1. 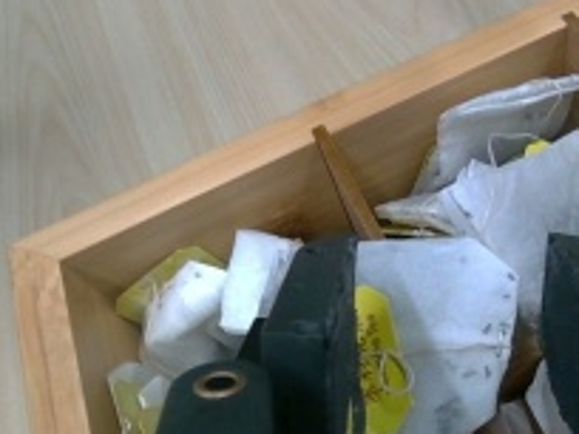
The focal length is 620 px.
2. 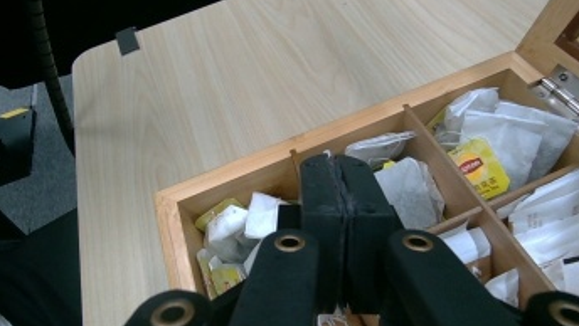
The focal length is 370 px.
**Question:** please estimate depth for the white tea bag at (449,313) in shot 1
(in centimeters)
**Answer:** 10.5

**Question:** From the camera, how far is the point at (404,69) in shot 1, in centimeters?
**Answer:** 15.3

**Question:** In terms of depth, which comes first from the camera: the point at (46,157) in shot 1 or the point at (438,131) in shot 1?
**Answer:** point at (438,131) in shot 1

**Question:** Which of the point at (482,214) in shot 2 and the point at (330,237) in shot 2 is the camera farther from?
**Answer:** point at (482,214) in shot 2

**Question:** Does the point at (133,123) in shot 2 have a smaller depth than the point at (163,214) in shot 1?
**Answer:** No.

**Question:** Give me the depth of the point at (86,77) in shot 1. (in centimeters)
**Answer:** 31.0

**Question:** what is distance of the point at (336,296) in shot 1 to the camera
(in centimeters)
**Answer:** 7.9

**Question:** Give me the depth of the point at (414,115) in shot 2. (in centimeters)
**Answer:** 20.2

